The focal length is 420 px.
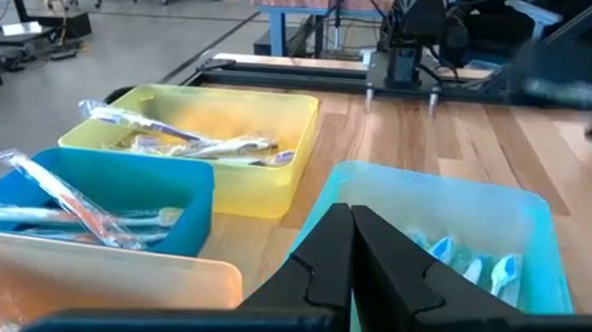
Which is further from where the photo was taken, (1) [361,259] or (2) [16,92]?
(2) [16,92]

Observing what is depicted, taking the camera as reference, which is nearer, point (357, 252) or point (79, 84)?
point (357, 252)

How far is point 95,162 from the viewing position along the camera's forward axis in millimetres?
437

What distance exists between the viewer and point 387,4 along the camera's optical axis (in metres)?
1.683

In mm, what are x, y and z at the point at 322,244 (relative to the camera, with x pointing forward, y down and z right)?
(81, 15, 5)

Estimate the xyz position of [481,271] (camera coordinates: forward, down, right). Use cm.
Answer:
(35.6, 9.2, 16.0)

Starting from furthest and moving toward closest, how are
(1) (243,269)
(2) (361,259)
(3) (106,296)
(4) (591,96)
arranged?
(1) (243,269) → (3) (106,296) → (4) (591,96) → (2) (361,259)

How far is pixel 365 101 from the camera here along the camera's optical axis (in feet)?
2.393

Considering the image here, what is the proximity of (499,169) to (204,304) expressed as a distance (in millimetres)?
405

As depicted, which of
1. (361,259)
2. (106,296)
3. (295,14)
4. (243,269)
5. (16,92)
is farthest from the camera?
(16,92)

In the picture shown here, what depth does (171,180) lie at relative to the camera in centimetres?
42.6

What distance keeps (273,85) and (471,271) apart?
0.531 meters

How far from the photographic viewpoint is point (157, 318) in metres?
0.037

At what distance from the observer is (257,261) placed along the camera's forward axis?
39.7 cm

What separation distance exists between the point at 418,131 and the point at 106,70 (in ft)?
11.941

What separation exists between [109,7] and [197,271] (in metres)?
6.015

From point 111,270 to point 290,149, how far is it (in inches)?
11.73

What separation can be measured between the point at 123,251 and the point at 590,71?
0.328 meters

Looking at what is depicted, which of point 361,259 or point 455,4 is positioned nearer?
point 361,259

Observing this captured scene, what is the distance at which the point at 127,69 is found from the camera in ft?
12.118

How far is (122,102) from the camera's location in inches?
22.09

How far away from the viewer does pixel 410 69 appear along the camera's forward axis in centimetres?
70.6

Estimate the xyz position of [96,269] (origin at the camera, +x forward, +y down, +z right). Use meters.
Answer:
(0.321, 0.078, -0.150)
